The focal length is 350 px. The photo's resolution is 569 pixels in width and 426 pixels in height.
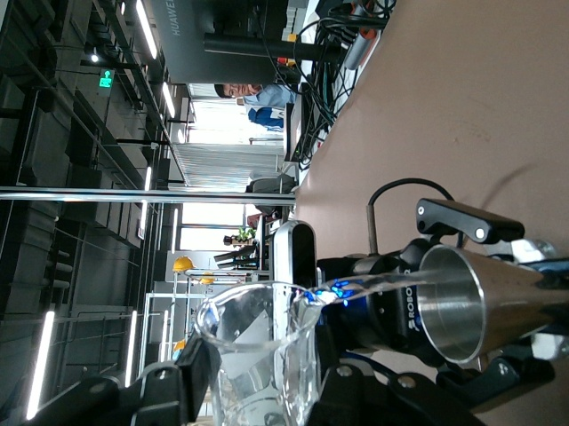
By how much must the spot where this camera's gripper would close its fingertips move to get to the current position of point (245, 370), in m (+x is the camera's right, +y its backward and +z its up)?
(-0.005, 0.032, 0.000)

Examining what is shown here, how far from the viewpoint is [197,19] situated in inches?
31.96

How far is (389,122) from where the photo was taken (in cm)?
52.5

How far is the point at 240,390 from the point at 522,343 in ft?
0.458

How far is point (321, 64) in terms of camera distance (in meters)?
0.838

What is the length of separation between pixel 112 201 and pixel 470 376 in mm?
1352

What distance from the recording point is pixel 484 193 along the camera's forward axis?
1.037ft

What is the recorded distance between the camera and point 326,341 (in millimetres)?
139

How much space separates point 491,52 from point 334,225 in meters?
0.533

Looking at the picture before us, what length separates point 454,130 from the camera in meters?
0.364

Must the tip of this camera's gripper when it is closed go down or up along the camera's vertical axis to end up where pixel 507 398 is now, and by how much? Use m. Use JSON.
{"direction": "down", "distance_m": 0.037}

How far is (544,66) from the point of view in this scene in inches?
10.15

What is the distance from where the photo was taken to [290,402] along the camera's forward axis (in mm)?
138

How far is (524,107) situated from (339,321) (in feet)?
0.751

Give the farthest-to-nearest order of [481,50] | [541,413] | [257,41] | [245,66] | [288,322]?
1. [245,66]
2. [257,41]
3. [481,50]
4. [541,413]
5. [288,322]

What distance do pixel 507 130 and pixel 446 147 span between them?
0.087 meters

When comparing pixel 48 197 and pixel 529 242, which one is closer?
pixel 529 242

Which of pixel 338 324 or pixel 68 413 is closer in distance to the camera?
pixel 68 413

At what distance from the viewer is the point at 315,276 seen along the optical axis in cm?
26.7

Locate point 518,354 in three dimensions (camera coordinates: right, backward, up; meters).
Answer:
(0.116, -0.170, -0.070)

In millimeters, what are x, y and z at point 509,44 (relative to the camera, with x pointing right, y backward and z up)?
(191, -291, 145)

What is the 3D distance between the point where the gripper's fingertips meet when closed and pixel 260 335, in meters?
0.006

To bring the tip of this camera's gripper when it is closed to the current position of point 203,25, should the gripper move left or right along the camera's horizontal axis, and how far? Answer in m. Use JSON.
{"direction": "left", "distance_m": 0.193}

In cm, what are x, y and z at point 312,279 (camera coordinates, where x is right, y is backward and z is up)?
(2.0, -26.5, -5.0)

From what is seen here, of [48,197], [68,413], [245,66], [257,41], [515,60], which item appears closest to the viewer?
[68,413]

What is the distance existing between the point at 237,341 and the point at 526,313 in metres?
0.124

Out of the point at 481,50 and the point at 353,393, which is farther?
the point at 481,50
